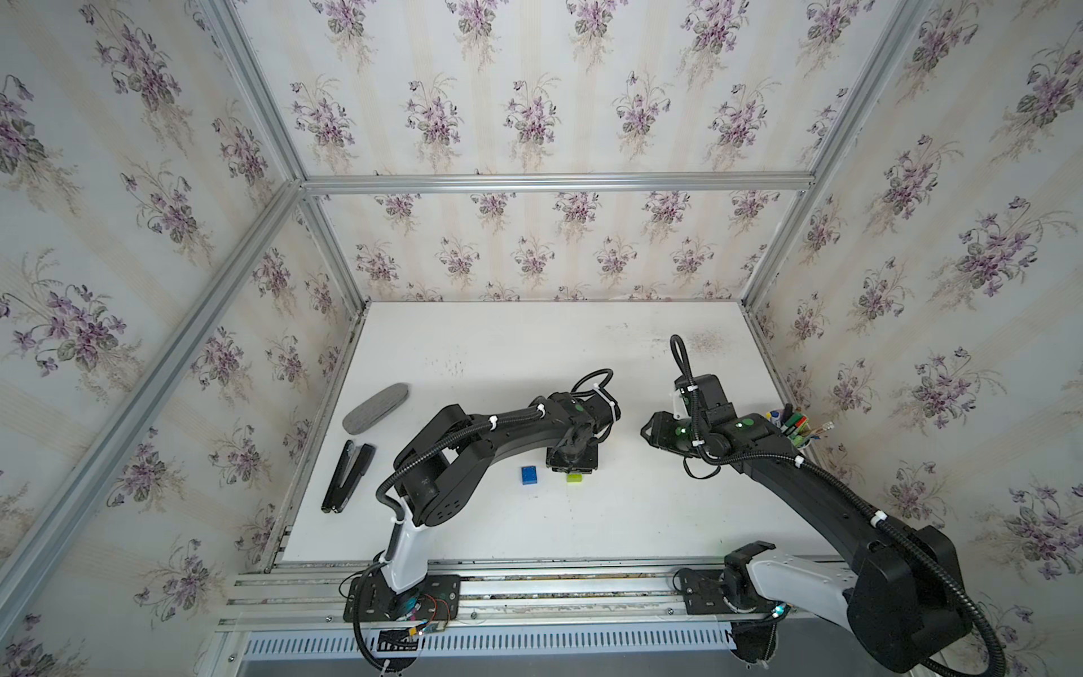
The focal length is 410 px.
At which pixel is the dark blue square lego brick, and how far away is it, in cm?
(529, 472), 87.7 cm
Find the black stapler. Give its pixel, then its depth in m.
(356, 457), 0.887 m
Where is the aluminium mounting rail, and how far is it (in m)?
(281, 597), 0.751 m
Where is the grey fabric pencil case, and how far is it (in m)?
(371, 407), 0.952 m
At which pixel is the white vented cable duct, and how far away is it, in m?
(438, 643), 0.698 m
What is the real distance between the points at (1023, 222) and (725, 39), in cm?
56.2
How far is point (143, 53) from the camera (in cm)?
59.6
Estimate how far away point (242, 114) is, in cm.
78.8
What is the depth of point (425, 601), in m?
0.729
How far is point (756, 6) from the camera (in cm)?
74.8
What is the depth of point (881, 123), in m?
0.808
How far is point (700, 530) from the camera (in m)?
0.829
